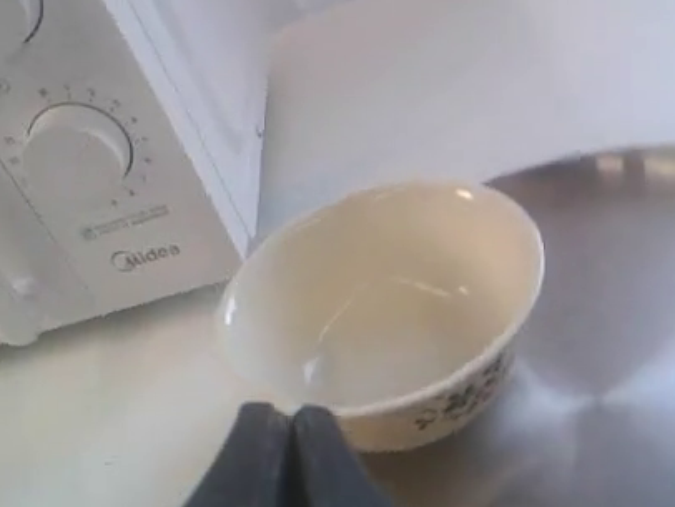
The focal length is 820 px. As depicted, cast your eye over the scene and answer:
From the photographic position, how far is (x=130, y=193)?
14.79 inches

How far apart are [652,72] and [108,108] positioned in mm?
286

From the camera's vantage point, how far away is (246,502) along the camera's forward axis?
8.7 cm

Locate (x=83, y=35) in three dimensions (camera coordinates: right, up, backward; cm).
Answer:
(-10.3, 8.9, -32.9)

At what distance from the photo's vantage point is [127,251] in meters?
0.40

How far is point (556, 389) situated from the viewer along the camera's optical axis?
303 millimetres

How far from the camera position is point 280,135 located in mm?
557

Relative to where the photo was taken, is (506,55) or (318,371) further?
(506,55)

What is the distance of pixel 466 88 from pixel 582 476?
295 millimetres

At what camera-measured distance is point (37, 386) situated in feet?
1.39

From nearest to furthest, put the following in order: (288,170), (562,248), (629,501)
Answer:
(629,501) < (562,248) < (288,170)

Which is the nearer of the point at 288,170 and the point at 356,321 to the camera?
the point at 356,321

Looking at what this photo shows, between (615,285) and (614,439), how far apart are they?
73 mm

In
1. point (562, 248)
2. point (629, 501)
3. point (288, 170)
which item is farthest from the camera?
point (288, 170)

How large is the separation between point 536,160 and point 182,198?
181 mm

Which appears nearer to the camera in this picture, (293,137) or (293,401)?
(293,401)

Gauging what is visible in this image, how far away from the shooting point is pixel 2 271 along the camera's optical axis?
1.267 ft

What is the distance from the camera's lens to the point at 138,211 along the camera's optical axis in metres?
0.38

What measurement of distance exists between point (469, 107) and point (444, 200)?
17.2 centimetres

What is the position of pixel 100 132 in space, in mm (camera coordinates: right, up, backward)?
(-102, 52, -347)

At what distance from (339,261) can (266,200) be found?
0.467ft

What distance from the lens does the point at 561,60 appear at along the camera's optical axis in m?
0.50

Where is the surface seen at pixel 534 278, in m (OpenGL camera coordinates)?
(0.066, -0.008, -0.281)
